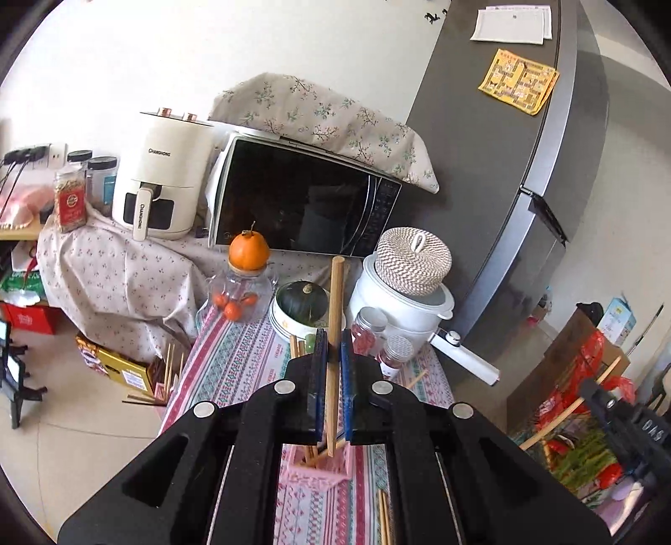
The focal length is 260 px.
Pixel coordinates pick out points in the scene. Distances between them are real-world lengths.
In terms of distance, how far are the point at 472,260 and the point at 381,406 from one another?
0.697 meters

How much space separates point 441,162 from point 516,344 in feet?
5.440

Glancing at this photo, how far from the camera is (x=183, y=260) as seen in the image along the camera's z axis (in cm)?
52.3

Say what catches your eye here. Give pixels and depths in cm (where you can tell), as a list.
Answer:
- pink holder [313,472]: 23.5 cm
- bench [243,359]: 45.1 cm
- wooden chopstick [336,319]

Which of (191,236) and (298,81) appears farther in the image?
(191,236)

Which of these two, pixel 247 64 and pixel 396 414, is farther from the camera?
pixel 247 64

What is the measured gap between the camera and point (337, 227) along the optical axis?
66.3 centimetres

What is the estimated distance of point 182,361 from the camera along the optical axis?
0.569 metres

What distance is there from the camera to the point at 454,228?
0.708m

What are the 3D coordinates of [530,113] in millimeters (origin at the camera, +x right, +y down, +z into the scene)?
(531, -435, 445)

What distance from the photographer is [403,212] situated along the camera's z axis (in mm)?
889

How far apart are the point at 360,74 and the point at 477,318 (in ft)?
2.897

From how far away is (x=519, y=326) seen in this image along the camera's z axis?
110.2 cm

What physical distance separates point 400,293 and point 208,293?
426 millimetres

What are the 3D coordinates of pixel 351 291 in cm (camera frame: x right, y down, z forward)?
(5.1, 5.4, 80.9)

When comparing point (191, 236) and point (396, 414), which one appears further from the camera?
point (191, 236)

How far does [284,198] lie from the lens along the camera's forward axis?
55.1 cm

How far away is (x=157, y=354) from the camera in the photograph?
0.561m
